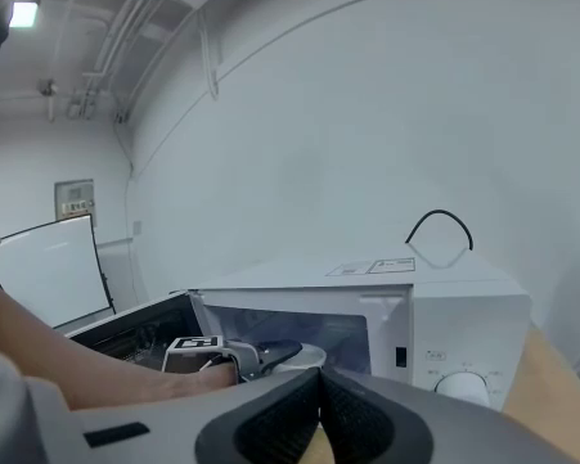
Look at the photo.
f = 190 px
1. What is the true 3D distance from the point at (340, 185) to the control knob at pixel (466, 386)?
69.2 centimetres
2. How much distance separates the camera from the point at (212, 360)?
18.7 centimetres
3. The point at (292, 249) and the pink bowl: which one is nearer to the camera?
I can't find the pink bowl in this picture.
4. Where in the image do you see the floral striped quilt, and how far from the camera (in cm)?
I don't see the floral striped quilt anywhere in the frame.
